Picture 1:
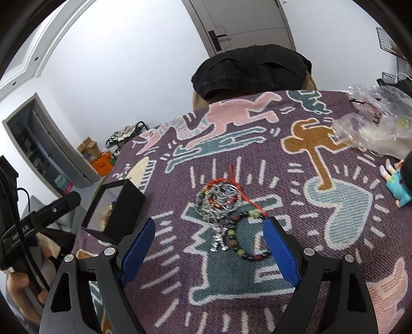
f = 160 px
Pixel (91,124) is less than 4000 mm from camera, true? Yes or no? Yes
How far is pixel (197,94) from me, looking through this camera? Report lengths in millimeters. 588 mm
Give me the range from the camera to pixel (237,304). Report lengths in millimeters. 128 mm
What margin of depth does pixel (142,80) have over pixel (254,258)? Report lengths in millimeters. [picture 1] 1226 mm
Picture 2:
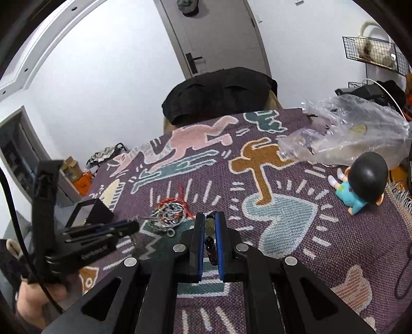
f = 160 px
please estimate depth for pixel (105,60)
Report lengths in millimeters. 1093 mm
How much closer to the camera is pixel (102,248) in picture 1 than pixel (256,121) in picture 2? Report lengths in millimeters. 159 mm
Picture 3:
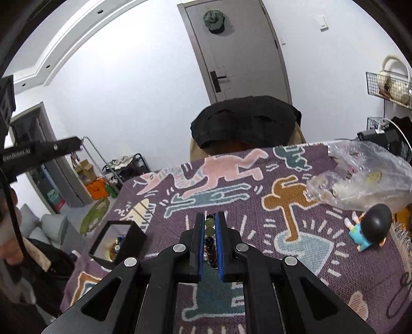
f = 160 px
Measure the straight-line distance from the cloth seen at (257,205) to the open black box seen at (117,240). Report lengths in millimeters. 337 mm
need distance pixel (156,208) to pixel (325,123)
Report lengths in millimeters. 1257 mm
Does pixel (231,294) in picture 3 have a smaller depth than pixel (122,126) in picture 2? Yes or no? Yes
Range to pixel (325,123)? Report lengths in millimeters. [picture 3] 923 mm
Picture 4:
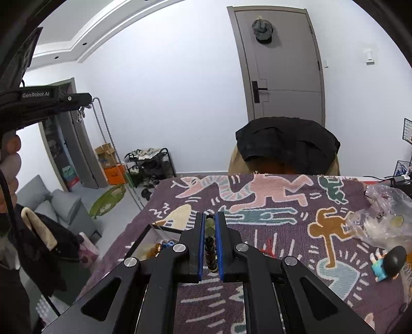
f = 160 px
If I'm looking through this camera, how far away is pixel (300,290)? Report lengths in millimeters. 41 mm
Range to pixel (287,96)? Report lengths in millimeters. 1321 mm
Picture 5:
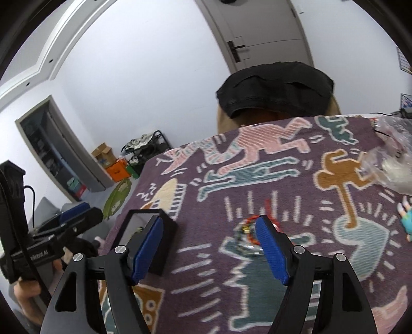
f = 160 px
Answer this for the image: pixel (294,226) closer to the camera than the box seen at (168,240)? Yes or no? Yes
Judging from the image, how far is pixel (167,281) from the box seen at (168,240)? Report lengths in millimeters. 80 mm
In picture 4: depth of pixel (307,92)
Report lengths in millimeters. 1237 mm
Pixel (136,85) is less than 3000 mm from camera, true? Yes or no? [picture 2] Yes
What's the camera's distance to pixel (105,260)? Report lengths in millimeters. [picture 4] 309 mm
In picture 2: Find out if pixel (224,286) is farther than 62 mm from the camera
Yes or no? Yes
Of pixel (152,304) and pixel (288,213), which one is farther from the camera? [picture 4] Pixel (288,213)
